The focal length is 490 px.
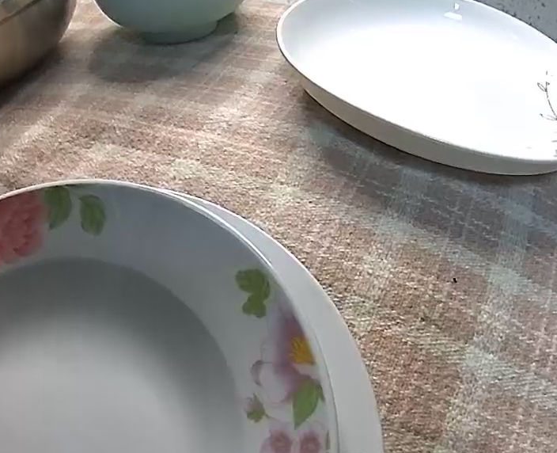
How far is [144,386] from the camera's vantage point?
14.7 cm

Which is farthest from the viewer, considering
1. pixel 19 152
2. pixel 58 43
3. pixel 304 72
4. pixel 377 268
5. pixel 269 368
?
pixel 58 43

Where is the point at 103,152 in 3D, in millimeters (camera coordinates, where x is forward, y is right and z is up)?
(232, -86, 40)

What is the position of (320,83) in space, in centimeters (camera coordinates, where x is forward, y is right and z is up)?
(20.2, 1.7, 6.2)

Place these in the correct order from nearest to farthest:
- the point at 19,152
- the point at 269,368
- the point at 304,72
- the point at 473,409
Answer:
the point at 269,368 < the point at 473,409 < the point at 304,72 < the point at 19,152

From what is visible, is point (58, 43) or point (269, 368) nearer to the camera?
point (269, 368)

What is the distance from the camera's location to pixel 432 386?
155 mm

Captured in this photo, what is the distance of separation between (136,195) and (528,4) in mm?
391

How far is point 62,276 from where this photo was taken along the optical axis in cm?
16.2

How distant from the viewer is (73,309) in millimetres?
160

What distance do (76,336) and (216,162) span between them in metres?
0.101

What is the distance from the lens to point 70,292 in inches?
6.34

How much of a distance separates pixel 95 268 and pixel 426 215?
0.131 m

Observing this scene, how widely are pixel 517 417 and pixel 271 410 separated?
0.302 ft

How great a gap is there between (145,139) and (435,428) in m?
0.184

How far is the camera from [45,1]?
24.4cm

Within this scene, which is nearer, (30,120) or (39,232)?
(39,232)

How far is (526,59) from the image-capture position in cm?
27.2

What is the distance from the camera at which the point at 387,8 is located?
29.1 cm

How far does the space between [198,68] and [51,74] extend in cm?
9.9

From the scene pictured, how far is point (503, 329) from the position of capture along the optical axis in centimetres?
16.8

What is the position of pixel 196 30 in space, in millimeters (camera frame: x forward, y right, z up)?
(287, -50, 125)

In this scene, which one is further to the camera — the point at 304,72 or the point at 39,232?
the point at 304,72
